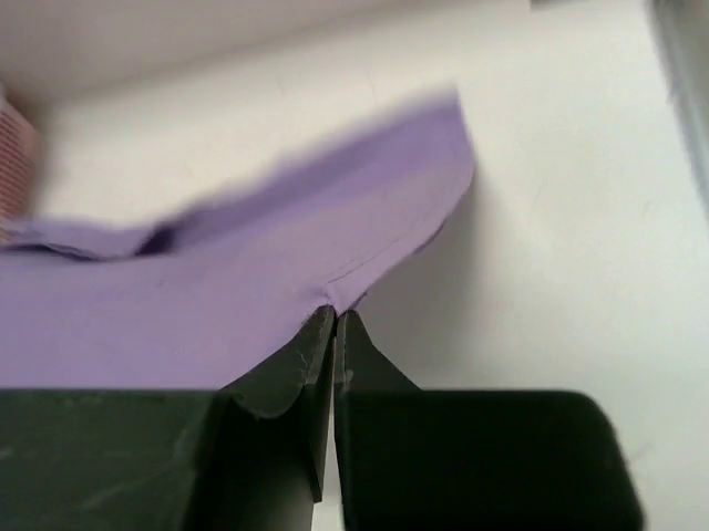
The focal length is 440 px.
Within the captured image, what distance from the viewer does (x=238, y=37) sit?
57.5cm

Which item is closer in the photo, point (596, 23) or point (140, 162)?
point (596, 23)

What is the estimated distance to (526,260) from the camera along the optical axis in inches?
17.90

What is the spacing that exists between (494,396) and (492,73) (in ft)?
1.868

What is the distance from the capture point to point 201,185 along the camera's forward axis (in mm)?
607

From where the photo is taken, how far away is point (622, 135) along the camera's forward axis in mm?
460

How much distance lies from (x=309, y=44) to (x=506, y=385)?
1.659 ft

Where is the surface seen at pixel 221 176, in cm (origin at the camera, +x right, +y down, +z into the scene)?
(-18.6, -13.3, 60.1)

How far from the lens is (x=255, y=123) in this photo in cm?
60.7

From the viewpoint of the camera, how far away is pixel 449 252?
481 millimetres

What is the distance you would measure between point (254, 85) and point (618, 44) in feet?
1.531

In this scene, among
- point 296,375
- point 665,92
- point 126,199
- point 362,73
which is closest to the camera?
point 296,375

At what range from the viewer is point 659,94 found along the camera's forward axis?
0.460 metres

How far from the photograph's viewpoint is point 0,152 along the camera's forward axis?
2.107 ft

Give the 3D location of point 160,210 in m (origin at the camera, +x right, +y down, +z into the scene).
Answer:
(-0.278, -0.088, 0.617)

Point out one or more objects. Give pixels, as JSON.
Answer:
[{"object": "shirt", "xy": [223, 288]}]

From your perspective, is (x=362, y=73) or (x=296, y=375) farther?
(x=362, y=73)

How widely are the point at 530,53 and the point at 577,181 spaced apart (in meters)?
0.176
